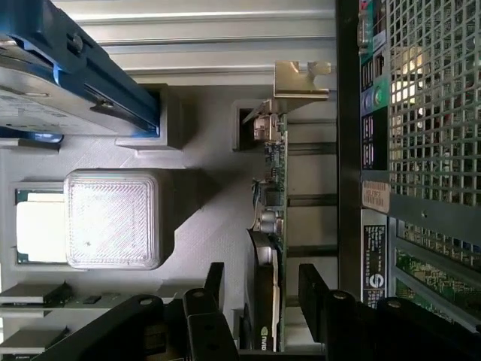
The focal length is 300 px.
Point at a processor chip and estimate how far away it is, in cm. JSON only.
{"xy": [37, 226], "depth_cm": 20.8}
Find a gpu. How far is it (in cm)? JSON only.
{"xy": [272, 189], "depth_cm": 15.3}
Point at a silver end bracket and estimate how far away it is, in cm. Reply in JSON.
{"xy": [297, 83], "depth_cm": 9.9}
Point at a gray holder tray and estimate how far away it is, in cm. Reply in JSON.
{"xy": [171, 120], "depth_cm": 19.2}
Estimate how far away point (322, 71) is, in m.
0.100
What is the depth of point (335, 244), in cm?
22.4
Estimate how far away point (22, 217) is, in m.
0.209
